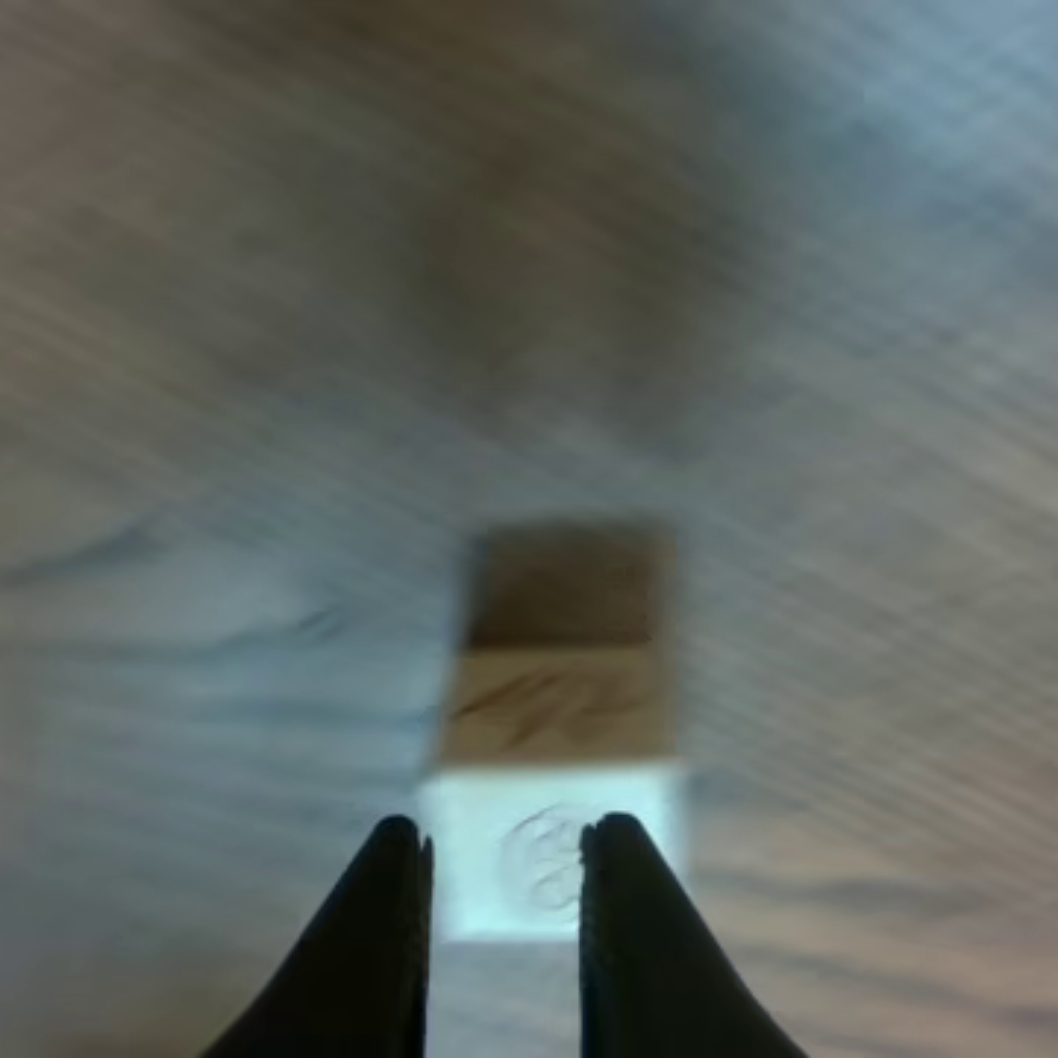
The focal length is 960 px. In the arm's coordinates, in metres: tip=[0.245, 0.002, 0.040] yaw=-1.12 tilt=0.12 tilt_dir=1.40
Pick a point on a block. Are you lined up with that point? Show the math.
Block: pixel (556, 750)
Where the gripper would land: (513, 668)
Offset right in the image ≈ 0.007 m
Offset up in the image ≈ -0.004 m
Image right, in the arm's axes = (cos(yaw), sin(yaw)) = (cos(-1.12), sin(-1.12)) = (0.436, -0.900)
Image up, in the arm's axes = (-sin(yaw), cos(yaw)) = (0.900, 0.436)
Move = offset right * image right + offset up * image up = 0.007 * (0.436, -0.900) + (-0.004) * (0.900, 0.436) = (-0.001, -0.008) m
Target = tip + move = (0.245, 0.002) + (-0.001, -0.008) = (0.244, -0.006) m
Length of the move = sqrt((-0.001)^2 + (-0.008)^2) = 0.008 m
Lined up (within 0.02 m)? 0.008 < 0.02, so yes
